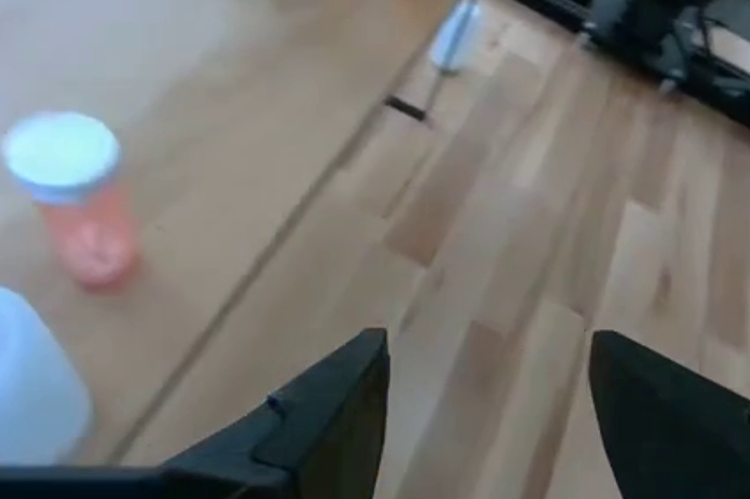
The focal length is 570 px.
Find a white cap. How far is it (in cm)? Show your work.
Location: (59, 145)
Edges: (27, 118), (98, 189)
Span in pixels = √((98 - 27)² + (189 - 118)²) = 100 px
Real span ≈ 2.7 cm
Depth = focal length · real span / span in pixels = 570 · 2.7 / 100 = 15.4 cm
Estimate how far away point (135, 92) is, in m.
0.24
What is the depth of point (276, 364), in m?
0.35
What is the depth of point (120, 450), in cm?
17.6
